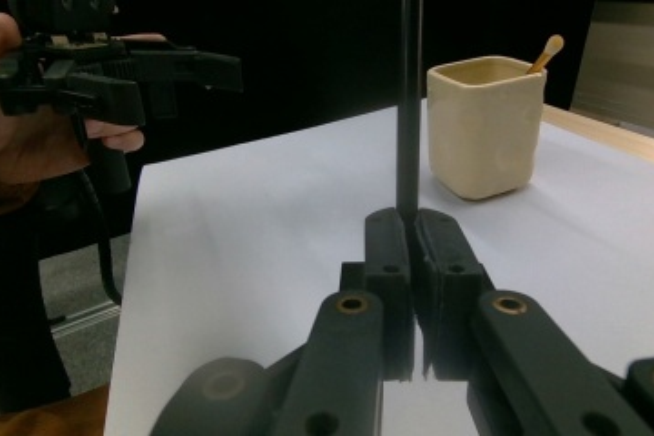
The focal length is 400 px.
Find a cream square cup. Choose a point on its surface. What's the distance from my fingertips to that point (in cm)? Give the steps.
Where the fingertips would meet: pixel (403, 240), depth ≈ 11.2 cm
Cream square cup: pixel (484, 91), depth ≈ 30.8 cm
Forward = object depth - fingertip depth = 30.8 - 11.2 = 19.6 cm
Right of the fingertips ≈ 7.9 cm
Down from the fingertips ≈ -10.5 cm
Straight-line distance = sqrt(forward^2 + right^2 + down^2) = sqrt(19.6^2 + 7.9^2 + (-10.5)^2) = 23.6 cm
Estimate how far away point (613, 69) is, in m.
1.470
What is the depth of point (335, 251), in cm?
33.1
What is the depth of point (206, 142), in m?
0.897
